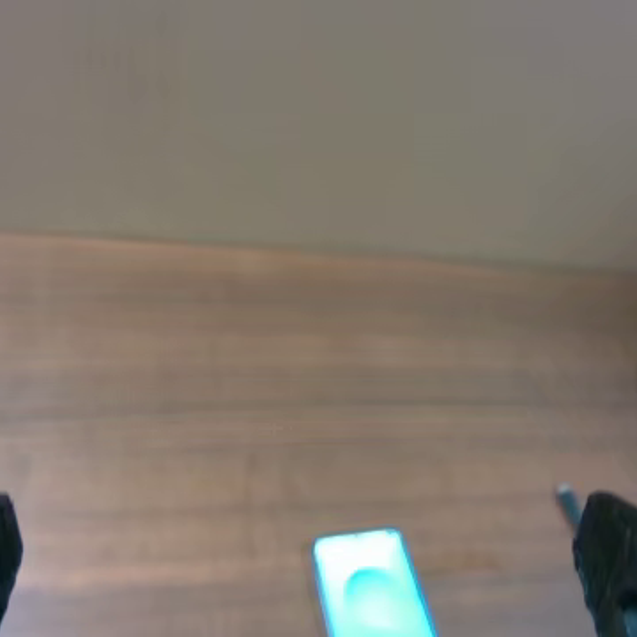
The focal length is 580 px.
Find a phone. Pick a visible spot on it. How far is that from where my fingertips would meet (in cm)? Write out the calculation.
Where the fingertips would meet: pixel (296, 522), depth ~ 9.5 cm
Phone: pixel (374, 602), depth ~ 39.5 cm
Forward = object depth - fingertip depth = 39.5 - 9.5 = 30.0 cm
Right of the fingertips ~ 5.1 cm
Down from the fingertips ~ 16.2 cm
Straight-line distance = sqrt(forward**2 + right**2 + down**2) = sqrt(30.0**2 + 5.1**2 + 16.2**2) = 34.5 cm
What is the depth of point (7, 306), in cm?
53.4
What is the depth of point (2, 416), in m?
0.450
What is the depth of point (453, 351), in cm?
60.4
